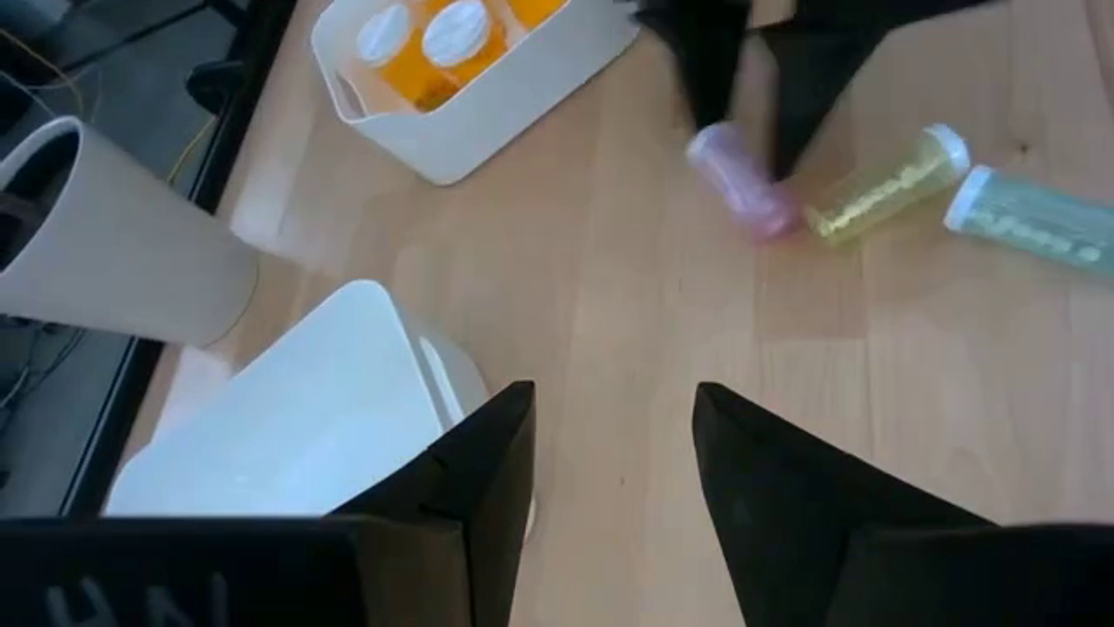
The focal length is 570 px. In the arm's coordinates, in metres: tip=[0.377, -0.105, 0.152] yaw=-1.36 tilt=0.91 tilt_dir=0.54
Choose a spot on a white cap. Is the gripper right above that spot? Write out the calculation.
White cap: at (458, 32)
Going straight down, the gripper lands at: (731, 527)
Gap right in the picture ≈ -0.108 m
Gap up in the picture ≈ 0.276 m
Picture right, in the arm's axes = (cos(yaw), sin(yaw)) = (cos(-1.36), sin(-1.36)) = (0.209, -0.978)
Picture up, in the arm's axes = (-sin(yaw), cos(yaw)) = (0.978, 0.209)
Move = gap right · picture right + gap up · picture up = -0.108 · (0.209, -0.978) + 0.276 · (0.978, 0.209) = (0.247, 0.163) m
Goal = tip + move = (0.377, -0.105) + (0.247, 0.163) = (0.624, 0.058) m
Distance to move = √(0.247² + 0.163²) = 0.296 m
Lined up (within 0.02 m)? 0.296 ≥ 0.02, so no
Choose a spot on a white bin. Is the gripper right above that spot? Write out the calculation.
White bin: at (133, 267)
Going straight down, the gripper lands at: (731, 527)
Gap right in the picture ≈ -0.346 m
Gap up in the picture ≈ 0.170 m
Picture right, in the arm's axes = (cos(yaw), sin(yaw)) = (cos(-1.36), sin(-1.36)) = (0.209, -0.978)
Picture up, in the arm's axes = (-sin(yaw), cos(yaw)) = (0.978, 0.209)
Move = gap right · picture right + gap up · picture up = -0.346 · (0.209, -0.978) + 0.170 · (0.978, 0.209) = (0.094, 0.374) m
Goal = tip + move = (0.377, -0.105) + (0.094, 0.374) = (0.471, 0.269) m
Distance to move = √(0.094² + 0.374²) = 0.386 m
Lined up (within 0.02 m)? 0.386 ≥ 0.02, so no
